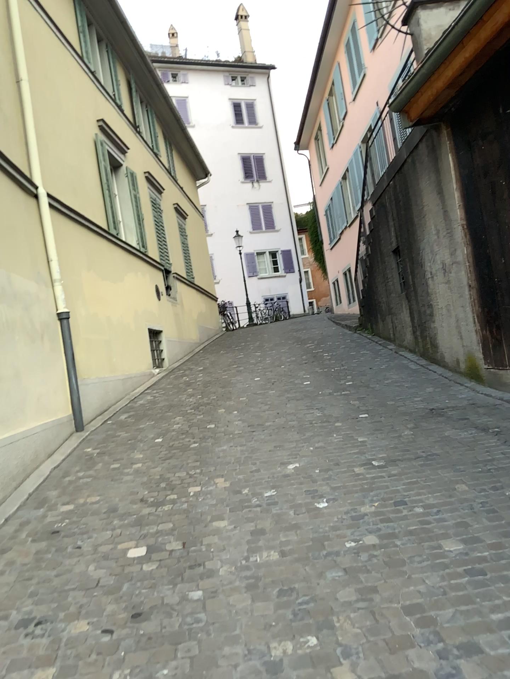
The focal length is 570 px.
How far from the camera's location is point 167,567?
301cm

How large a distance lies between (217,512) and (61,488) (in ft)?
5.04

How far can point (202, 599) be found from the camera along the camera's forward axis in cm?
265

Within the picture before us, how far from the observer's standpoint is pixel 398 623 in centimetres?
228

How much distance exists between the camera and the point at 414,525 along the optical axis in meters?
3.15

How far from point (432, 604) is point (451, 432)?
2688mm

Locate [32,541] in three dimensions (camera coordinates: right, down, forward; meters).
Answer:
(-1.41, 1.28, 3.57)

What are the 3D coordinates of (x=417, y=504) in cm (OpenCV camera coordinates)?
(98, 101, 344)

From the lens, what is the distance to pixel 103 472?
4.80 meters

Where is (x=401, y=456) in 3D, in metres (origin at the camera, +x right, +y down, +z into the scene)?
(1.12, 0.92, 4.39)

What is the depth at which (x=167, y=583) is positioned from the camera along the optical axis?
9.31 ft

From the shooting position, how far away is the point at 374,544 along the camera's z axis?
299cm

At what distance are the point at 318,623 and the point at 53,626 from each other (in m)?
1.21

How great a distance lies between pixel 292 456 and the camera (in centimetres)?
472

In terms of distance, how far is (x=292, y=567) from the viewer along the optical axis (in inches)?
112
